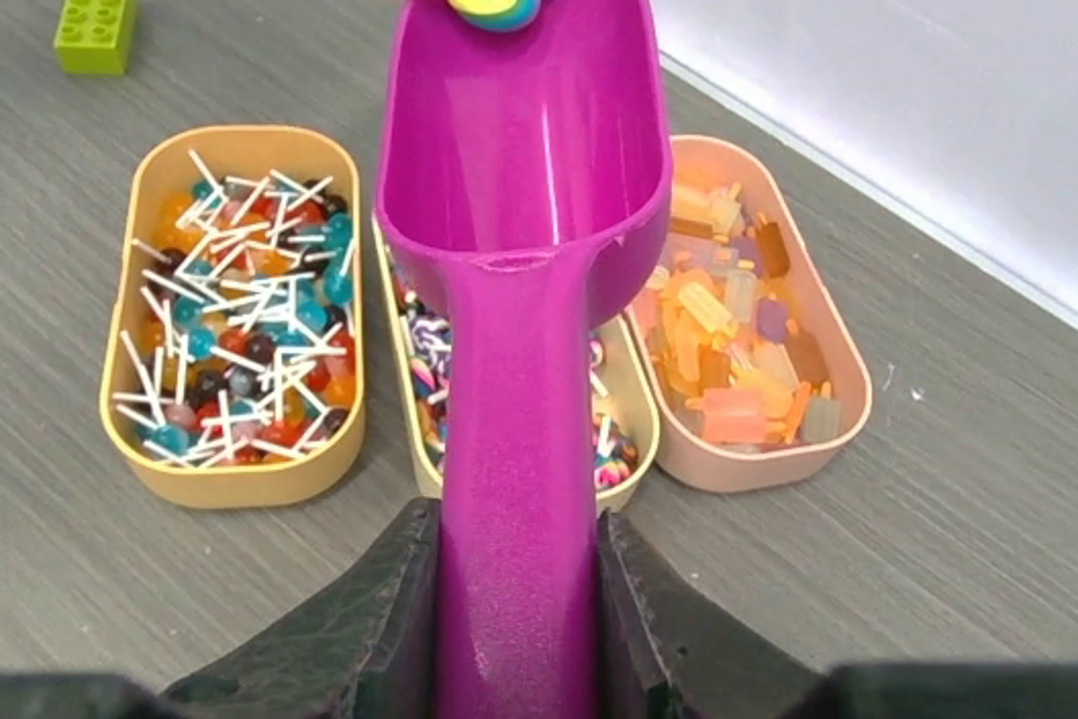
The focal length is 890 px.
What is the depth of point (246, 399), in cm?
37.7
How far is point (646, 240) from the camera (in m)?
0.161
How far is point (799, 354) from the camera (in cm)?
43.1
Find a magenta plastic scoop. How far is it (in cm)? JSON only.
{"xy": [521, 199], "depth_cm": 20.8}
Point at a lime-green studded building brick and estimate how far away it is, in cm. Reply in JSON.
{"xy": [94, 29], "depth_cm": 48.4}
